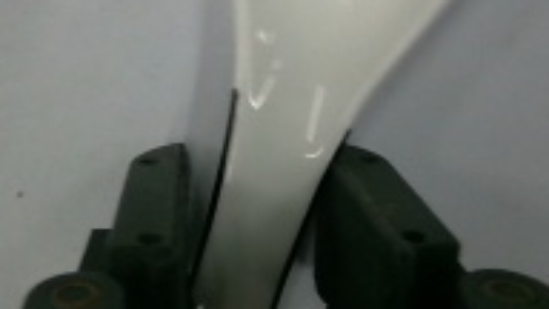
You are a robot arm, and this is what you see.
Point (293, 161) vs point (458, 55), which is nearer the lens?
point (293, 161)
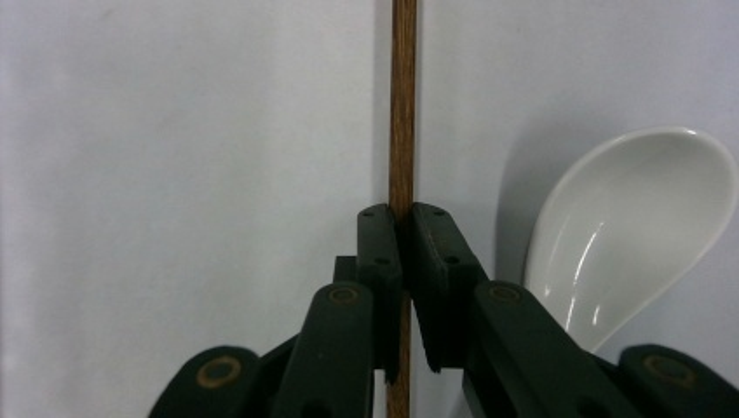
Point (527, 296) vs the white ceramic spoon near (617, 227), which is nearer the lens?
point (527, 296)
